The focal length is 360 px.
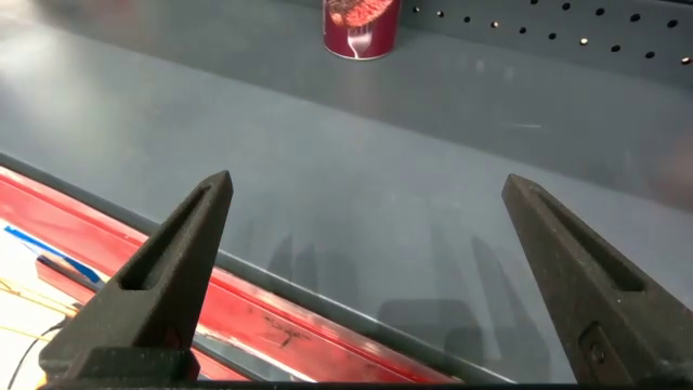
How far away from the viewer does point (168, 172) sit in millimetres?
210

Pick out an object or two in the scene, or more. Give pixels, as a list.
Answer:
- grey shelf [357, 172]

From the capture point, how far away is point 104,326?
6.6 cm

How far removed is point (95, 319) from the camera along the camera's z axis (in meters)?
0.07
